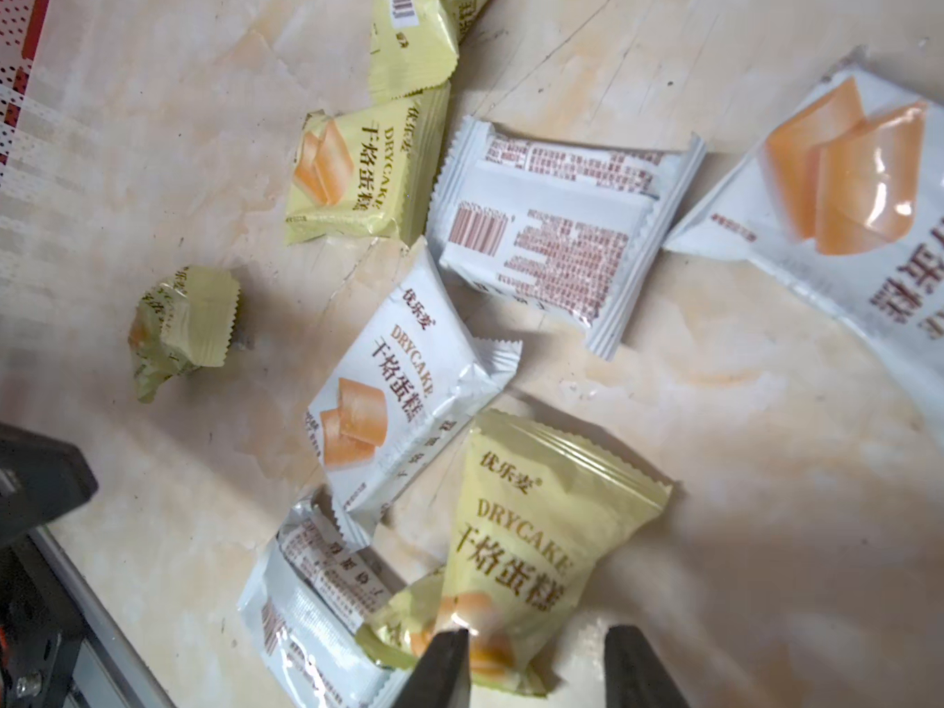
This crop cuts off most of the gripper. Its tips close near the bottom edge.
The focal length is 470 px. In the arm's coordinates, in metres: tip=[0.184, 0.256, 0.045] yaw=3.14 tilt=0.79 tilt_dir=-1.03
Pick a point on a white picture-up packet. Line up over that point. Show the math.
White picture-up packet: pixel (417, 376)
Going straight down, the gripper lands at: (562, 646)
Gap right in the picture ~ -0.050 m
Gap up in the picture ~ 0.066 m
Picture right, in the arm's axes = (cos(yaw), sin(yaw)) = (cos(3.14), sin(3.14)) = (-1.000, 0.002)
Picture up, in the arm's axes = (-sin(yaw), cos(yaw)) = (-0.002, -1.000)
Move = gap right * picture right + gap up * picture up = -0.050 * (-1.000, 0.002) + 0.066 * (-0.002, -1.000) = (0.050, -0.066) m
Target = tip + move = (0.184, 0.256) + (0.050, -0.066) = (0.234, 0.190) m
Distance to move = sqrt(0.050**2 + (-0.066)**2) = 0.083 m
Lined up before moving (within 0.02 m)? 0.083 >= 0.02, so no
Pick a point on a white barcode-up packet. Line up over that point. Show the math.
White barcode-up packet: pixel (551, 220)
Going straight down, the gripper lands at: (562, 646)
Gap right in the picture ~ -0.004 m
Gap up in the picture ~ 0.102 m
Picture right, in the arm's axes = (cos(yaw), sin(yaw)) = (cos(3.14), sin(3.14)) = (-1.000, 0.002)
Picture up, in the arm's axes = (-sin(yaw), cos(yaw)) = (-0.002, -1.000)
Move = gap right * picture right + gap up * picture up = -0.004 * (-1.000, 0.002) + 0.102 * (-0.002, -1.000) = (0.004, -0.102) m
Target = tip + move = (0.184, 0.256) + (0.004, -0.102) = (0.188, 0.154) m
Distance to move = sqrt(0.004**2 + (-0.102)**2) = 0.102 m
Lined up before moving (within 0.02 m)? 0.102 >= 0.02, so no
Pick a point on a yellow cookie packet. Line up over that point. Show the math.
Yellow cookie packet: pixel (366, 156)
Going straight down, the gripper lands at: (562, 646)
Gap right in the picture ~ -0.076 m
Gap up in the picture ~ 0.145 m
Picture right, in the arm's axes = (cos(yaw), sin(yaw)) = (cos(3.14), sin(3.14)) = (-1.000, 0.002)
Picture up, in the arm's axes = (-sin(yaw), cos(yaw)) = (-0.002, -1.000)
Move = gap right * picture right + gap up * picture up = -0.076 * (-1.000, 0.002) + 0.145 * (-0.002, -1.000) = (0.076, -0.145) m
Target = tip + move = (0.184, 0.256) + (0.076, -0.145) = (0.260, 0.111) m
Distance to move = sqrt(0.076**2 + (-0.145)**2) = 0.164 m
Lined up before moving (within 0.02 m)? 0.164 >= 0.02, so no
